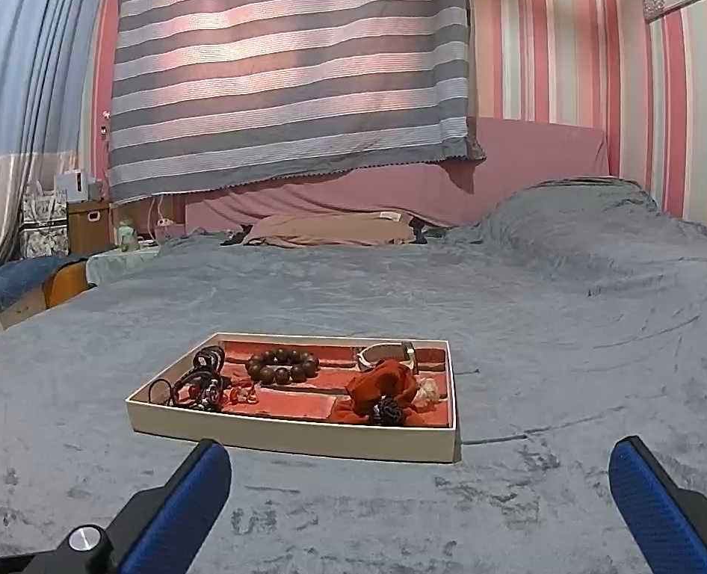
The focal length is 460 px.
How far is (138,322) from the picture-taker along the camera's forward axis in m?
0.80

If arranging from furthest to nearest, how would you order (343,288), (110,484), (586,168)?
(586,168)
(343,288)
(110,484)

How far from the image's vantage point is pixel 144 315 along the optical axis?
858 millimetres

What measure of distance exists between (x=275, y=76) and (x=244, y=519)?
1.97m

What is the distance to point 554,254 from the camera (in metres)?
1.12

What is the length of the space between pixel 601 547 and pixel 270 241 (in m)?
1.56

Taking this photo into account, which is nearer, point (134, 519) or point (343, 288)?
point (134, 519)

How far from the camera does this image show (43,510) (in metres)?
0.29

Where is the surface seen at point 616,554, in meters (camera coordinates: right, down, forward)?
(0.173, 0.182, 0.237)

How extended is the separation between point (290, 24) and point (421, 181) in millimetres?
958

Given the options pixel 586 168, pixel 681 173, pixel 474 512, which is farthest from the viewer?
pixel 586 168

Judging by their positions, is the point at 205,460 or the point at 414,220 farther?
the point at 414,220

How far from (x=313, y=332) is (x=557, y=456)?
0.46 m

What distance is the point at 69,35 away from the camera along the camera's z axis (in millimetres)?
1859

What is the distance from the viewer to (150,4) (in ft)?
6.01

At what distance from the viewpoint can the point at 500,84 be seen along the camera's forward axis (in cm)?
199.2

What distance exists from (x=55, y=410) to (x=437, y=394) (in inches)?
18.08

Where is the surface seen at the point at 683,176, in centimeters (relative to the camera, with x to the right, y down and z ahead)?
(120.2, -43.8, 136.0)

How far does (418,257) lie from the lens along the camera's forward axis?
4.596 feet

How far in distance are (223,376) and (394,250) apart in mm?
1063

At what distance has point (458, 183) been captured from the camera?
197.1 cm

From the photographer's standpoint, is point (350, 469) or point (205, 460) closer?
point (205, 460)

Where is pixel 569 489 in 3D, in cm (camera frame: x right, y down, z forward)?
(17.1, 16.4, 31.8)
